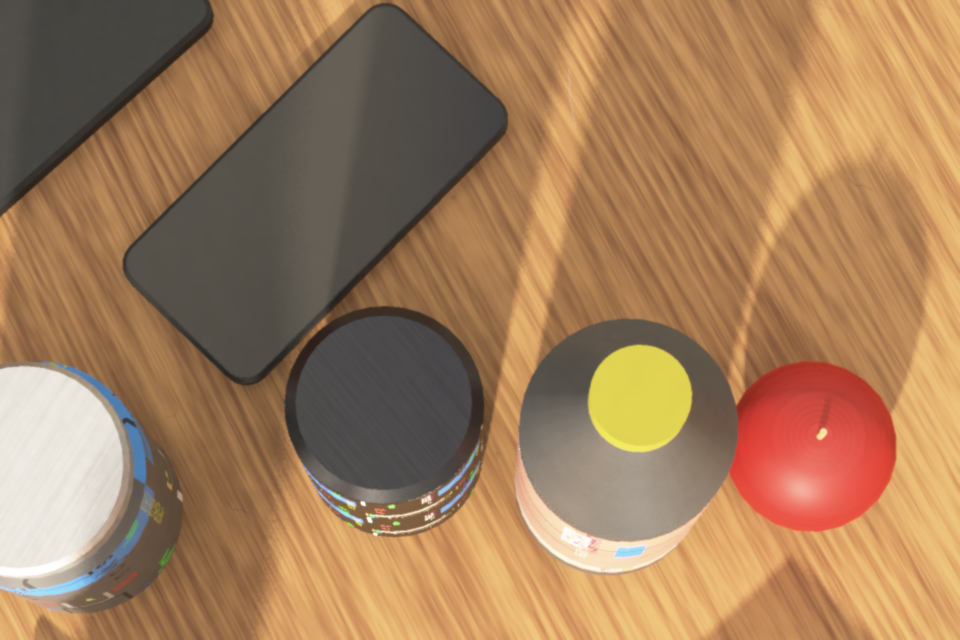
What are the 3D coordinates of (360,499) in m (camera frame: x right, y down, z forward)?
(-0.039, 0.059, 0.907)

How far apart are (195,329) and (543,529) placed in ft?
0.53

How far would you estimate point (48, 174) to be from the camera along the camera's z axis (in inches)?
41.24

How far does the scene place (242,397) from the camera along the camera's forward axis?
3.387 feet

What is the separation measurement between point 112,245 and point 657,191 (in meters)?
0.21

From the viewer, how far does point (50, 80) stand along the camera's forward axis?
1.04 m

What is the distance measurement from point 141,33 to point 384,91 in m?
0.09

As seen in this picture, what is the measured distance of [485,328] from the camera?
1.04m

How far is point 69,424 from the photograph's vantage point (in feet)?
2.92

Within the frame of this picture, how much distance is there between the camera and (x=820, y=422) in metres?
0.97

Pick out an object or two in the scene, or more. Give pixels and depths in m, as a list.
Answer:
- phone [315,193]: 1.038 m

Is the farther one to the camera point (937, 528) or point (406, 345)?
point (937, 528)

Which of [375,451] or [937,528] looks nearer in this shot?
[375,451]

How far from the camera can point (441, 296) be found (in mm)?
1039

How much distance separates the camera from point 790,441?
973mm

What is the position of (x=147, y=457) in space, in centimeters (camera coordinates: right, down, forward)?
(-11.0, 4.6, 91.6)

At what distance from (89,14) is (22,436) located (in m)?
0.22

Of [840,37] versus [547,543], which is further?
[840,37]
